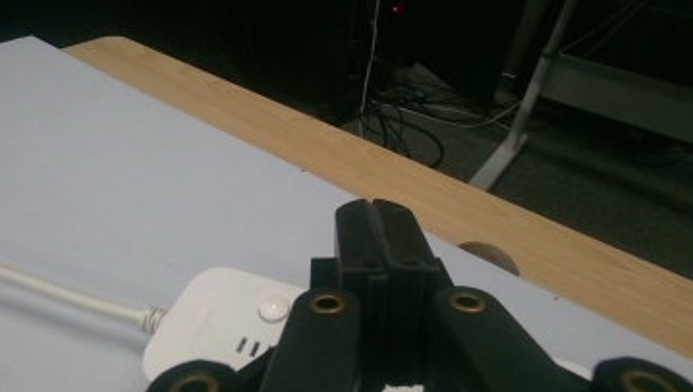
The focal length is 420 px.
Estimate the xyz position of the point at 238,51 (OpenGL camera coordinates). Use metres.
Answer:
(-0.354, 0.472, -1.364)

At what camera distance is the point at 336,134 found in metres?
0.42

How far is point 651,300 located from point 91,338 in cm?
35.1

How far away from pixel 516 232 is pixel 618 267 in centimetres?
7.4

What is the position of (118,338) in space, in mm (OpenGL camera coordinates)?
(-118, -74, -208)

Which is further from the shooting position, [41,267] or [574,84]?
[574,84]

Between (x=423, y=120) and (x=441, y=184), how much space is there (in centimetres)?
145.0

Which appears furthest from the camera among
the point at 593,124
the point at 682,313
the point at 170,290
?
the point at 593,124

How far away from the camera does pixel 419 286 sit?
76 mm

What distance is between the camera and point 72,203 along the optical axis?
0.917ft

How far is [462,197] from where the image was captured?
0.36m

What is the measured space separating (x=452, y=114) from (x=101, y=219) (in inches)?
67.32

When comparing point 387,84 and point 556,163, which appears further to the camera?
point 387,84

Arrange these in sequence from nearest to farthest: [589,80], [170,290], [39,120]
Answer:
[170,290] < [39,120] < [589,80]

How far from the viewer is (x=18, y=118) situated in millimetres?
350

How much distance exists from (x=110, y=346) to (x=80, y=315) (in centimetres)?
2.9

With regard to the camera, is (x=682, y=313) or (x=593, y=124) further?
(x=593, y=124)

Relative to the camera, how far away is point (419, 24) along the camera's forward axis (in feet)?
5.99

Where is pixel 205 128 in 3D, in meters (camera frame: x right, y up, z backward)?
(-0.125, 0.060, -0.366)

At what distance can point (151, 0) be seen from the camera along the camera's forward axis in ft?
3.35

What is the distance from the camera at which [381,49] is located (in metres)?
1.82

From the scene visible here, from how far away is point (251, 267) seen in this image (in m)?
0.26

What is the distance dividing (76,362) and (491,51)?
4.852 ft
